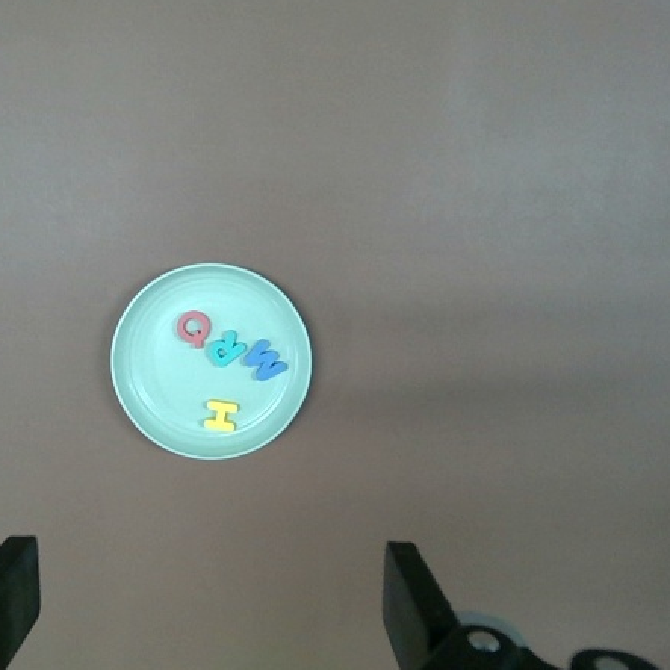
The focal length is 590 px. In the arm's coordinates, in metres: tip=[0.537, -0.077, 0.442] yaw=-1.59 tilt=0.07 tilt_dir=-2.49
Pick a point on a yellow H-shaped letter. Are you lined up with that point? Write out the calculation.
Yellow H-shaped letter: pixel (223, 407)
Going straight down, the gripper lands at: (221, 350)
Error right in the picture ≈ 0.000 m
Error up in the picture ≈ -0.059 m
Picture right, in the arm's axes = (cos(yaw), sin(yaw)) = (cos(-1.59), sin(-1.59)) = (-0.019, -1.000)
Picture up, in the arm's axes = (-sin(yaw), cos(yaw)) = (1.000, -0.019)
Move = error right × picture right + error up × picture up = 0.000 × (-0.019, -1.000) + (-0.059) × (1.000, -0.019) = (-0.059, 0.001) m
Goal = tip + move = (0.537, -0.077) + (-0.059, 0.001) = (0.478, -0.076) m
Length of the move = √((-0.059)² + 0.001²) = 0.059 m
Lined up (within 0.02 m)? 0.059 ≥ 0.02, so no
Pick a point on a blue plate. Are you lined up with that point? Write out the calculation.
Blue plate: pixel (253, 369)
Going straight down, the gripper lands at: (221, 350)
Error right in the picture ≈ 0.032 m
Error up in the picture ≈ -0.021 m
Picture right, in the arm's axes = (cos(yaw), sin(yaw)) = (cos(-1.59), sin(-1.59)) = (-0.019, -1.000)
Picture up, in the arm's axes = (-sin(yaw), cos(yaw)) = (1.000, -0.019)
Move = error right × picture right + error up × picture up = 0.032 × (-0.019, -1.000) + (-0.021) × (1.000, -0.019) = (-0.022, -0.032) m
Goal = tip + move = (0.537, -0.077) + (-0.022, -0.032) = (0.515, -0.109) m
Length of the move = √((-0.022)² + (-0.032)²) = 0.039 m
Lined up (within 0.02 m)? 0.039 ≥ 0.02, so no
